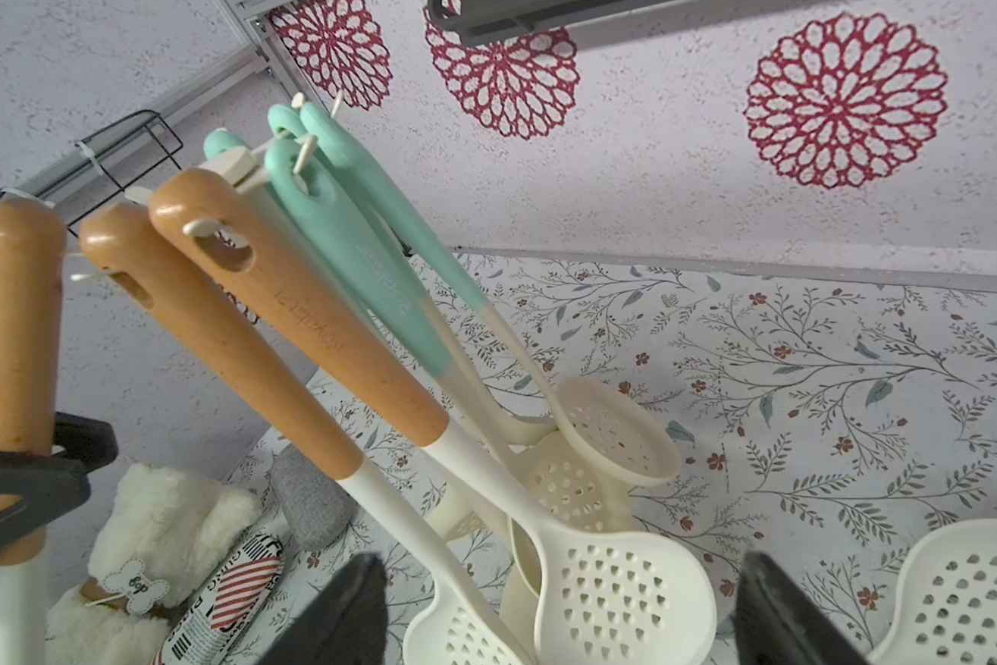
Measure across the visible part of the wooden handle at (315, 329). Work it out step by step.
Real size ≈ 12.6 cm
Edges: (168, 182), (430, 444)
Size in pixels = √((430 − 168)² + (444 − 182)²) = 371 px
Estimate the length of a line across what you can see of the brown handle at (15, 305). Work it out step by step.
Real size ≈ 8.2 cm
Edges: (6, 451), (23, 199)
Size in pixels = √((23 − 6)² + (451 − 199)²) = 253 px
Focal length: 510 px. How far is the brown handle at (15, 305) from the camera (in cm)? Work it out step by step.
Depth = focal length × real size ÷ size in pixels = 510 × 8.2 ÷ 253 = 16.5 cm
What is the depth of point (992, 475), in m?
0.39
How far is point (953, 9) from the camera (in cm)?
40.7
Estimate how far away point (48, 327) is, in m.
0.17
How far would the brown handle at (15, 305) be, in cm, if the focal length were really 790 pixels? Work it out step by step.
Depth = focal length × real size ÷ size in pixels = 790 × 8.2 ÷ 253 = 25.6 cm
